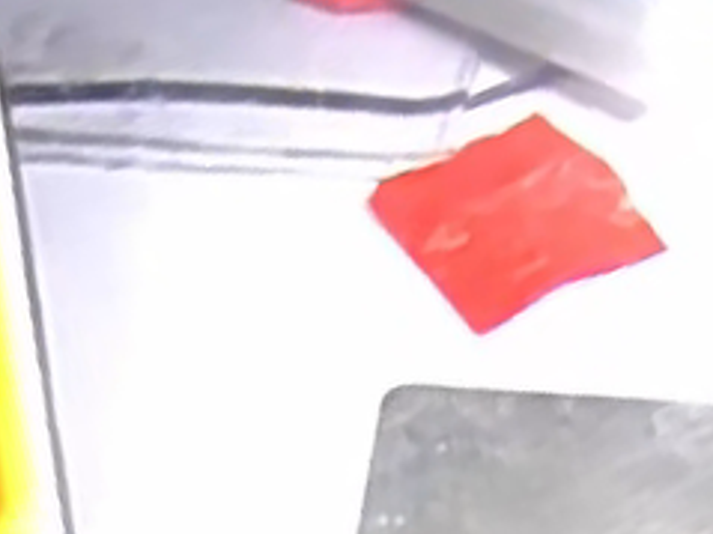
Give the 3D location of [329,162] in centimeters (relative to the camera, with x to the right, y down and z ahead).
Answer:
(-0.7, -2.6, 47.2)

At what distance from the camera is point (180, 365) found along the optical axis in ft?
1.41

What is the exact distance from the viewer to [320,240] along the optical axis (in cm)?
45.6

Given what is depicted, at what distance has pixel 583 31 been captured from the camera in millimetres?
462

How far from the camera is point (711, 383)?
0.41 metres

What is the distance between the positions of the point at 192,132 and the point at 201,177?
0.02 m

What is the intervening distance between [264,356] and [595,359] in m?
0.08

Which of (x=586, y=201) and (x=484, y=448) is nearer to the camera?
(x=484, y=448)

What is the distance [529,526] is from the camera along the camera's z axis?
15.18 inches

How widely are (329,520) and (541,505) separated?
0.04m

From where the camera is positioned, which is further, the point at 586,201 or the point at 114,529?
the point at 586,201

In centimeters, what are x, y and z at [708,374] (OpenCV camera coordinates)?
(7.9, 2.4, 41.5)

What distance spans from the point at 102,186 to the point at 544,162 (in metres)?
0.11

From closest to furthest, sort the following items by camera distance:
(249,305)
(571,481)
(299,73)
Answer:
(571,481) < (249,305) < (299,73)

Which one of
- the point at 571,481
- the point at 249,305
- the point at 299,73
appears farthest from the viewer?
the point at 299,73

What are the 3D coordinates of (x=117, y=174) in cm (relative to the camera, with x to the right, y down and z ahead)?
(-5.9, -2.3, 47.4)

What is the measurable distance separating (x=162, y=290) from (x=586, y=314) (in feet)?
0.33

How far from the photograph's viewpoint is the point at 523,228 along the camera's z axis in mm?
441

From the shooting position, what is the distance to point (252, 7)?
52.1 cm

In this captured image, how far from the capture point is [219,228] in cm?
46.1

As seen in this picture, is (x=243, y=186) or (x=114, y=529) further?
(x=243, y=186)

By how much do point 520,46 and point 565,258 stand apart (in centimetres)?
7.6

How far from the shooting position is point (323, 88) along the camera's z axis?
49.1cm
